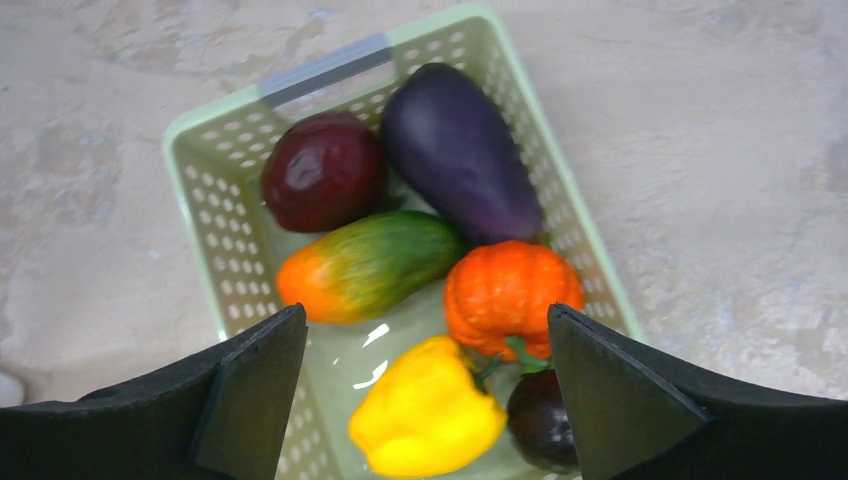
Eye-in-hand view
[request] In pixel coordinates, is x of the orange-green fruit at (375,260) minus x of the orange pumpkin positive or negative?
[reply] negative
[request] Which way should I push the orange-green fruit at (375,260) to get it closer to the orange pumpkin: left or right, from the camera's view?
[reply] right
[request] Cropping in from just one edge, from which edge, bottom or top, would the orange pumpkin survive longer than the purple eggplant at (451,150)?
[reply] top
